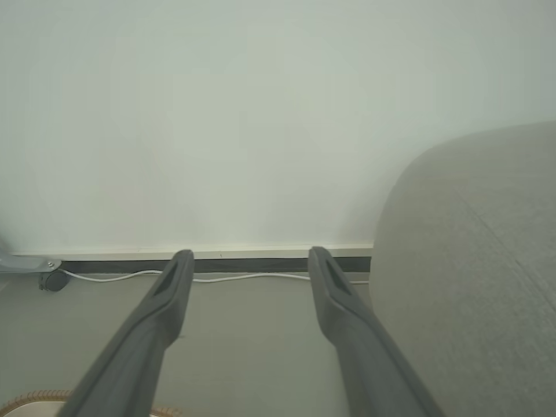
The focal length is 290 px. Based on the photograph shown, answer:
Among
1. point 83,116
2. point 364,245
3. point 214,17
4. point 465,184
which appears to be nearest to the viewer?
point 465,184

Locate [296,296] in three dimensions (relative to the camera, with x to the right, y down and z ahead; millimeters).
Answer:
(38, 195, 629)

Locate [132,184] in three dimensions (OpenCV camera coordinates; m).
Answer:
(-0.318, -0.053, 0.595)

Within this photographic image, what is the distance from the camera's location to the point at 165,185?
1.944 feet

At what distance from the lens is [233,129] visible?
20.51 inches

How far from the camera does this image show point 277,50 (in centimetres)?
45.2

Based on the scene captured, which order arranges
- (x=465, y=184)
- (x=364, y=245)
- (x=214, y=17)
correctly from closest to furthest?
(x=465, y=184), (x=214, y=17), (x=364, y=245)

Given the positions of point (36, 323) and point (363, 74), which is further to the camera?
point (36, 323)

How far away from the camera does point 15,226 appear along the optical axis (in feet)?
2.25

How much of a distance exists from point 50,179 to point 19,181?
0.09 m

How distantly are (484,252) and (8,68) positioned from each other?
0.74 m

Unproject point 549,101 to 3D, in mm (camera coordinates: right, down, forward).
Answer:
(409, -161, 468)

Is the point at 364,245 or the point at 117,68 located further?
the point at 364,245

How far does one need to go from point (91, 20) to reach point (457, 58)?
1.831 ft

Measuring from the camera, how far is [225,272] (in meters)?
0.71

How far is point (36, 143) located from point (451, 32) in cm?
76.3

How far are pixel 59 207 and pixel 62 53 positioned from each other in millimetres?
360

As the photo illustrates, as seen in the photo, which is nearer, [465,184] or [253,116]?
[465,184]

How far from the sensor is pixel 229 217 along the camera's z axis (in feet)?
2.06

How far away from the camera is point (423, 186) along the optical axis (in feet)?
1.04

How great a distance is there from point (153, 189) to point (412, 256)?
1.697 feet

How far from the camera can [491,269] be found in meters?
0.19

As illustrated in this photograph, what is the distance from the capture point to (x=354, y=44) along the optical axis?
1.455ft
